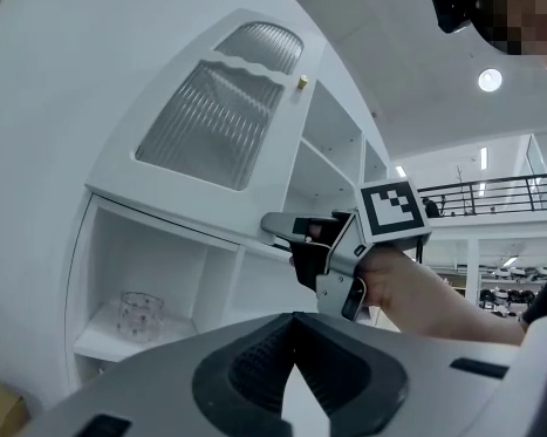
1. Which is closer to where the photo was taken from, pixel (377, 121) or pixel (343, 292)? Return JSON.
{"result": "pixel (343, 292)"}
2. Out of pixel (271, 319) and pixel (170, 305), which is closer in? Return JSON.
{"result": "pixel (271, 319)"}
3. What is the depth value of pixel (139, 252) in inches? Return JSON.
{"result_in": 16.1}
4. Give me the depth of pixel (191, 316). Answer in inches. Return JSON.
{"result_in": 18.0}
